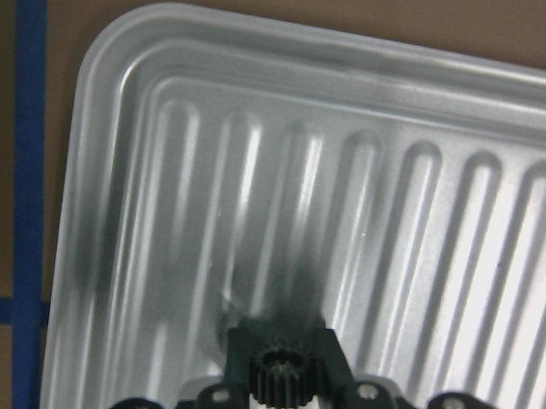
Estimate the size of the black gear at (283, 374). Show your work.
Real span ≈ 2.0 cm
Edge pixels: (283, 342), (283, 408)
Span in pixels = 408 - 342 = 66 px
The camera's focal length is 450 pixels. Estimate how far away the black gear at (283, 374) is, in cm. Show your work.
Depth = focal length × real span / span in pixels = 450 × 2.0 / 66 = 13.6 cm
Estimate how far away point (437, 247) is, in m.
0.16
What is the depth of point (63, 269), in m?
0.16
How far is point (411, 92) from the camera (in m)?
0.15
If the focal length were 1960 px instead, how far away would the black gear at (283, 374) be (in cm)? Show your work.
Depth = focal length × real span / span in pixels = 1960 × 2.0 / 66 = 59.4 cm
